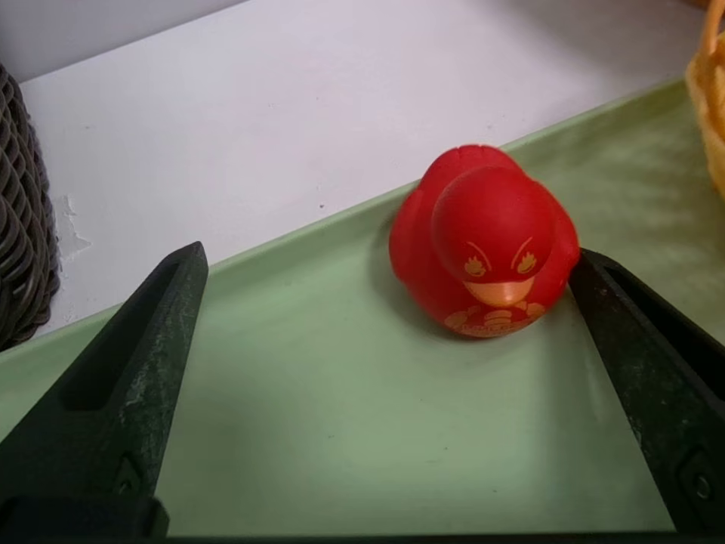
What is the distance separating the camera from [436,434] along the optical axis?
4.63 inches

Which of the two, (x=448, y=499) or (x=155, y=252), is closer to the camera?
(x=448, y=499)

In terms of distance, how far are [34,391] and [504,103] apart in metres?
0.180

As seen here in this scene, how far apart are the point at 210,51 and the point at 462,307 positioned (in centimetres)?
18.1

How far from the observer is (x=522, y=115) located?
17.5 cm

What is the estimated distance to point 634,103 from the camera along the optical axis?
0.156 meters

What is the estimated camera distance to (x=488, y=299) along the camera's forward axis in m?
0.107

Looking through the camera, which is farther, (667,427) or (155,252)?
(155,252)

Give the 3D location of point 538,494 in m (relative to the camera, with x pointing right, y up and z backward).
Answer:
(0.039, -0.049, -0.108)

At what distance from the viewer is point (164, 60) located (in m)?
0.224

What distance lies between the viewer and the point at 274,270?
5.74 inches

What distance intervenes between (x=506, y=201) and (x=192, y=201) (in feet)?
0.378

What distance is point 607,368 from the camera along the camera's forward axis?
0.359 feet

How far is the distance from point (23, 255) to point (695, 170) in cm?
19.9

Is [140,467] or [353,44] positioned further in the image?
[353,44]

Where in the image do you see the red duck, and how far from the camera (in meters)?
(484,241), 0.102 meters

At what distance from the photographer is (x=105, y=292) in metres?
0.155

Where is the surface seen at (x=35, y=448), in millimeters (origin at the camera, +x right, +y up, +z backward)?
(-46, -25, -66)
